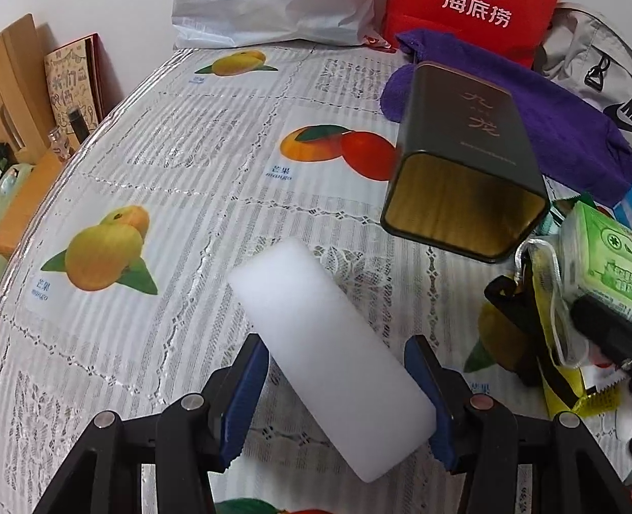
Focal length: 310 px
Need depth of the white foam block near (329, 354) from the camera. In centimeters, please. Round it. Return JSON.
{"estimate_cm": 8}

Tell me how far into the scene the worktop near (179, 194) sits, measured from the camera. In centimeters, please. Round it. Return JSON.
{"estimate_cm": 18}

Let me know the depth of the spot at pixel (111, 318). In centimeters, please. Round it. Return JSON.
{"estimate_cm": 14}

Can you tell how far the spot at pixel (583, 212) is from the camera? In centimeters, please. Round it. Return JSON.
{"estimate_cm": 12}

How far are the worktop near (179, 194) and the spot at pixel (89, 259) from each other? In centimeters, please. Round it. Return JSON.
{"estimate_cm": 7}

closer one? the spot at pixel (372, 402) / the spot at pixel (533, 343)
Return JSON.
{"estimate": "spot at pixel (372, 402)"}

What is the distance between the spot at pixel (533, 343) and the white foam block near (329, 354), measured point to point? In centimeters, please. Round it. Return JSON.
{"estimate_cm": 11}

